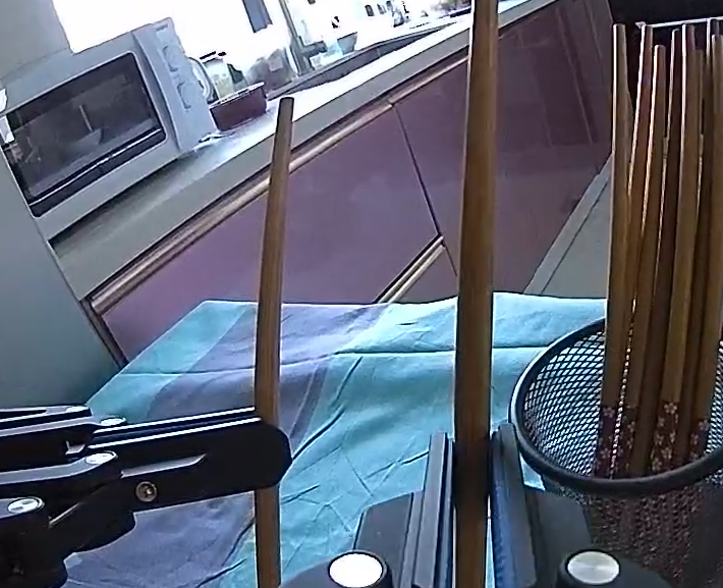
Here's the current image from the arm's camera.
distance from camera to the spot at column 203, row 33? Report lengths in millimetres.
1595
In three-dimensional space, how far apart are the spot at column 544, row 430 and the spot at column 90, row 342? Report lengths in millimetres.
535
Give the pixel coordinates of a white microwave. Not visible? Then just say "None".
column 94, row 121
